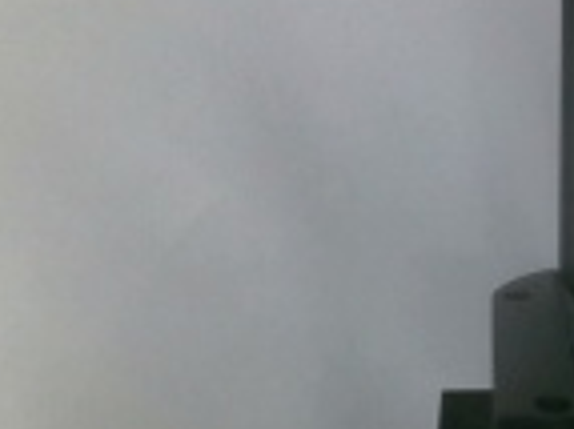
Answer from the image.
Looking through the camera, point [26, 294] is about 159mm away.
Of point [70, 74] and point [399, 230], the one with the larger depth is point [70, 74].
From point [399, 230] to point [403, 158] it is 11mm.
